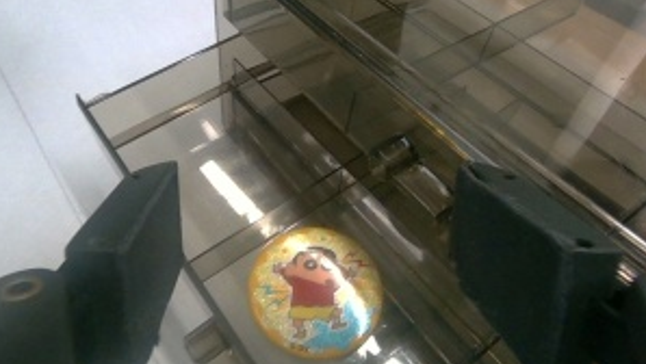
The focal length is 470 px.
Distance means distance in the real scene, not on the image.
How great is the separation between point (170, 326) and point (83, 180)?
87 millimetres

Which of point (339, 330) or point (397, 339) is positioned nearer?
point (339, 330)

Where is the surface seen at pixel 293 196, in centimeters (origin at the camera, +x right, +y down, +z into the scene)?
(-1.3, 0.6, 20.5)

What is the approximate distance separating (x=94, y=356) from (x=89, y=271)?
0.043ft

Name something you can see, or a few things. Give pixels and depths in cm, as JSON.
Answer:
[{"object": "cartoon badge", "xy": [315, 291], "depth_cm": 15.4}]

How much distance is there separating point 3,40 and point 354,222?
0.248m

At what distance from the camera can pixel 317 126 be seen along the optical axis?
0.588 ft

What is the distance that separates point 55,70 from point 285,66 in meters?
0.174

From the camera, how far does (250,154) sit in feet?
0.721

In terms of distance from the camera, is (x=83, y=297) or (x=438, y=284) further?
(x=438, y=284)

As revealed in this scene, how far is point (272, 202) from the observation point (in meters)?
0.209

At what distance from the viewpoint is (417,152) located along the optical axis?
0.127 meters

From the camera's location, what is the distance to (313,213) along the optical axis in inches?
7.67

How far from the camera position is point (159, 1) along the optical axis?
30.8 centimetres

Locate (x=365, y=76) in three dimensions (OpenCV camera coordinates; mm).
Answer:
(11, -29, 130)

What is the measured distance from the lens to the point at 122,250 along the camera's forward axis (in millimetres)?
64

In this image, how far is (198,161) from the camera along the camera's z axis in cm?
22.1
